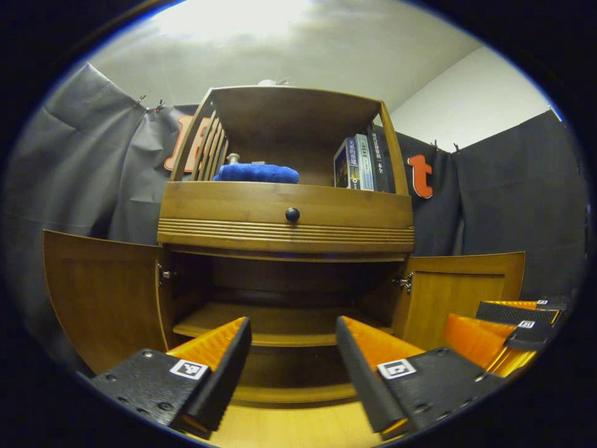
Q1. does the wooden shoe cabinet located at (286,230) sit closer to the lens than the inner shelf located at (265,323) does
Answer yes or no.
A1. Yes

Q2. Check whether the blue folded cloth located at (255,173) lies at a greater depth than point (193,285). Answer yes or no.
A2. No

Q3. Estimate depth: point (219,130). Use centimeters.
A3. Approx. 64.7 cm

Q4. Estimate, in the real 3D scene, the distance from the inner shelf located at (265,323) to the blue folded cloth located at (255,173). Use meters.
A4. Approx. 0.414 m

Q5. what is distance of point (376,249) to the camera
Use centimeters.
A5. Approx. 35.1 cm

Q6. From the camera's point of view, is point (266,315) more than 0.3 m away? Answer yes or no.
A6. Yes

